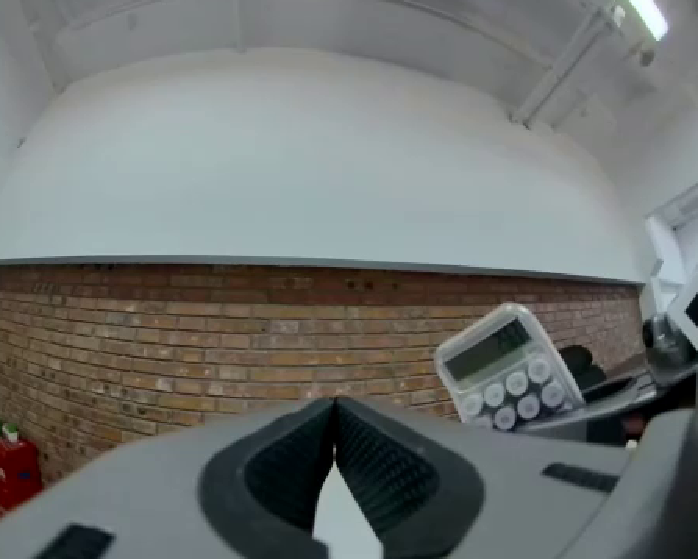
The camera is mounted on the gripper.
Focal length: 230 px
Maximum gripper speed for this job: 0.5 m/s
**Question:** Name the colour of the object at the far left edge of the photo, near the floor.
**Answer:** red

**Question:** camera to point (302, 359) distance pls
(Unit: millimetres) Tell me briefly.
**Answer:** About 813 mm from the camera.

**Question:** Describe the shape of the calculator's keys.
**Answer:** round

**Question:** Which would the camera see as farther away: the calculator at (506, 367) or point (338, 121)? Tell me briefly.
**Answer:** The farther one is point (338, 121).

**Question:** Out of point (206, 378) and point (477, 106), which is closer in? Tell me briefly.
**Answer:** The closer one is point (206, 378).

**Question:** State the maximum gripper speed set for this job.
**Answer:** The maximum gripper speed is 0.5 m/s.

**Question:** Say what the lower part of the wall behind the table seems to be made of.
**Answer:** brick

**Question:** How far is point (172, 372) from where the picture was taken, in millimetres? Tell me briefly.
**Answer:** Somewhere near 692 mm.

